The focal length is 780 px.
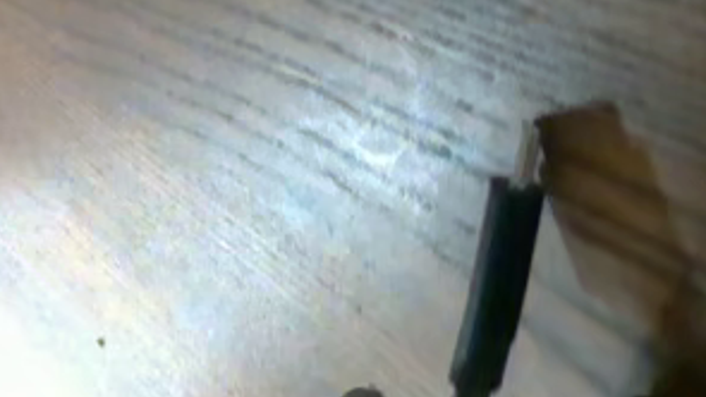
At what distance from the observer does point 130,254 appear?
215mm

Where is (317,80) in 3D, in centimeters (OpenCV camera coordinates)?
(-0.5, -1.9, 12.5)

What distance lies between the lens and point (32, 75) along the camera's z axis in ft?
0.75

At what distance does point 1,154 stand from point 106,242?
0.07 metres

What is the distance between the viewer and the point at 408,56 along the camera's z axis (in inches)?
4.20

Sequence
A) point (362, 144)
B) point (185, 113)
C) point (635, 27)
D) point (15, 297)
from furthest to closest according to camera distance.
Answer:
1. point (15, 297)
2. point (185, 113)
3. point (362, 144)
4. point (635, 27)

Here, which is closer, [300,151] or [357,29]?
[357,29]

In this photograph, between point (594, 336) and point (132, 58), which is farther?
point (132, 58)

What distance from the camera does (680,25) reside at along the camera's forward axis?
73 mm

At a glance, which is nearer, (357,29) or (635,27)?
(635,27)

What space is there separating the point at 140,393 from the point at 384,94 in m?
0.16

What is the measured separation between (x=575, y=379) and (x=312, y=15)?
6.6 cm

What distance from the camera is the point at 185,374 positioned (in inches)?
8.38

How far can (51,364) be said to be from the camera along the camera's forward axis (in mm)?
315

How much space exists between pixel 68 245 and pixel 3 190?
5.0 centimetres

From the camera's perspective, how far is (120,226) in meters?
0.21

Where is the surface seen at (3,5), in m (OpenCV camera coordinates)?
(-0.092, -0.052, 0.227)

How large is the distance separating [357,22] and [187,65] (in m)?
0.06

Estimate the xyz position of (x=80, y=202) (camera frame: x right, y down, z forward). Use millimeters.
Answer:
(-73, 0, 231)

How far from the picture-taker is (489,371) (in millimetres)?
102

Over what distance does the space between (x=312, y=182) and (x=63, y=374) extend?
20.2 centimetres

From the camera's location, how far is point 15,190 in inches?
10.85

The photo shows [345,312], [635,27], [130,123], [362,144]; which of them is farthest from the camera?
[130,123]
